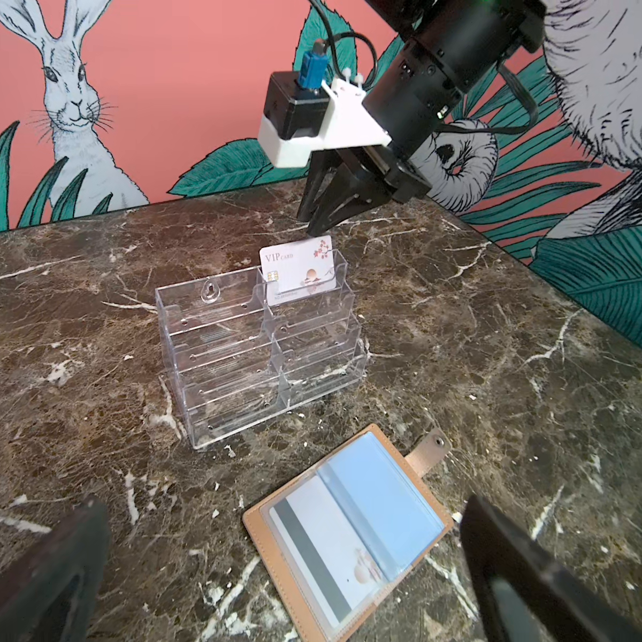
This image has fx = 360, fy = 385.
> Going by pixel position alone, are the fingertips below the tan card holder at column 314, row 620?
no
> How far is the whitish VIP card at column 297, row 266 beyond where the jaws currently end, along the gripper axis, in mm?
approximately 297 mm
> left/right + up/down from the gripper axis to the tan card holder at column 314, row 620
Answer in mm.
right 26 mm / down 213 mm
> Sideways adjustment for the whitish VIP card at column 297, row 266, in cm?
right 2.2 cm
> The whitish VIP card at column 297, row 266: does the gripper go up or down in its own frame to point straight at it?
down
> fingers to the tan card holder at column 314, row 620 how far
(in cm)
approximately 22.8 cm
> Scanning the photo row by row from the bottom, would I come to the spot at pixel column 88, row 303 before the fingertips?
no
